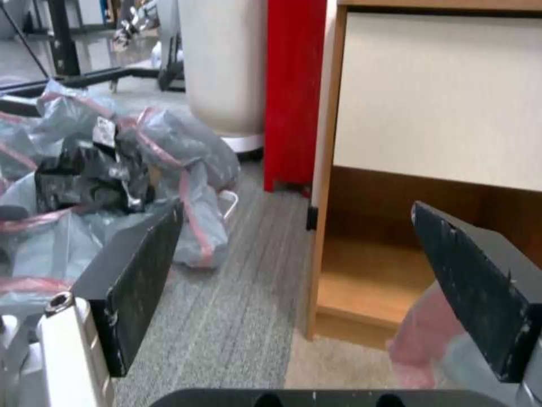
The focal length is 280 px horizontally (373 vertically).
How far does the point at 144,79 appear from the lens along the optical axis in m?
2.294

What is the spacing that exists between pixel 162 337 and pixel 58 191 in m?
0.358

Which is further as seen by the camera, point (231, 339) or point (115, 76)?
point (115, 76)

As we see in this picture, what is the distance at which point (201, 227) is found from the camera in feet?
2.051

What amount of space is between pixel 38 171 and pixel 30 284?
31.3 cm

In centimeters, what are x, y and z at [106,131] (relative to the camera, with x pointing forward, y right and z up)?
(81.7, -49.0, 16.0)

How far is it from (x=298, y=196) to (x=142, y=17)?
1816 millimetres

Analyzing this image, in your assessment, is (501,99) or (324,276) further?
(324,276)

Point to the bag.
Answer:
(418, 339)

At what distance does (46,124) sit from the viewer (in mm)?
851

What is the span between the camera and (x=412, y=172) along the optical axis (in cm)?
37.3

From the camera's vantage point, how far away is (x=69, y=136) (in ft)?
2.861

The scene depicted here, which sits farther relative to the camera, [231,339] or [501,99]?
[231,339]

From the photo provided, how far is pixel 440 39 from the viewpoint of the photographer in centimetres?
31.4

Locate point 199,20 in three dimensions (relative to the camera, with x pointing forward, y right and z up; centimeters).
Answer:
(91.3, -23.9, 45.7)

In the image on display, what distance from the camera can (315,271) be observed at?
19.07 inches

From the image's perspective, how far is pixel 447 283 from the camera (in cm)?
9.9

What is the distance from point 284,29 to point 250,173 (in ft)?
1.361
